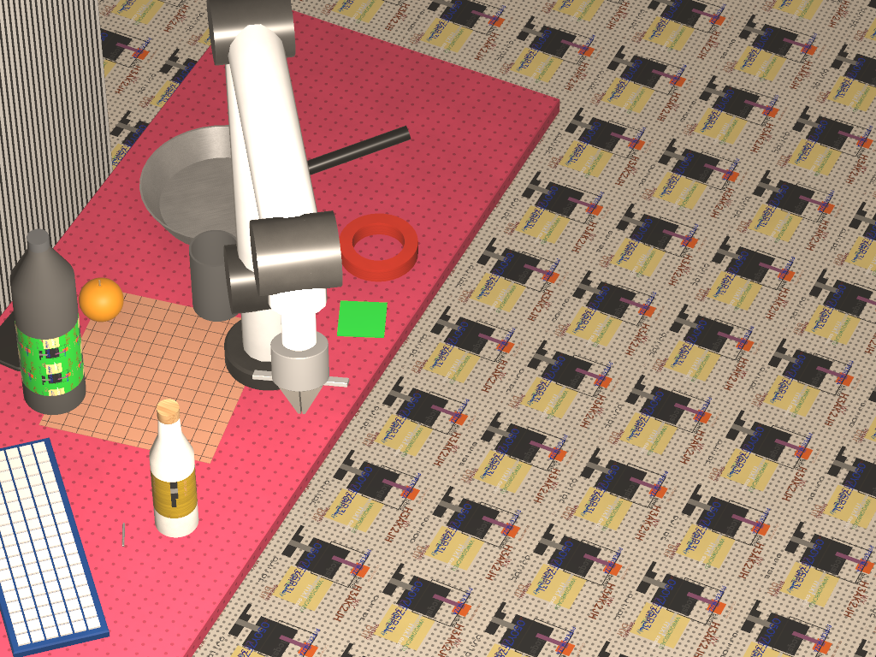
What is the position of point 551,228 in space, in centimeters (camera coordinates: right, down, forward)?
(19.8, -17.5, 678.7)

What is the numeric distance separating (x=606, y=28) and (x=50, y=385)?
2.066 meters

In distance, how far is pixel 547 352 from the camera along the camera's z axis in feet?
21.611

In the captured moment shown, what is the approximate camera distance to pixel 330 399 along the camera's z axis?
17.808 ft

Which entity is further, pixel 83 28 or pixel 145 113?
pixel 145 113

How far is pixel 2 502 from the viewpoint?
17.316ft

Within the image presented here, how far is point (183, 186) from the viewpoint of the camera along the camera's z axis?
571.0 cm

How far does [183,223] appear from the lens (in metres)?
5.658

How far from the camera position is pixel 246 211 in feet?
17.171

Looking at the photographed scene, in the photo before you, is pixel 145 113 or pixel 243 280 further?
pixel 145 113

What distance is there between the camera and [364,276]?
558.1 centimetres

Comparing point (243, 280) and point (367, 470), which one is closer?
point (243, 280)

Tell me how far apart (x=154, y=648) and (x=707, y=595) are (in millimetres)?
1363

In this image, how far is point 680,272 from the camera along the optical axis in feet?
22.028

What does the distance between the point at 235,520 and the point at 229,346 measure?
291 mm

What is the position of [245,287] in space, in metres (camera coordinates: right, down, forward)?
(-0.263, -0.057, 5.305)

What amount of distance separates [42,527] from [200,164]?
73.3 centimetres

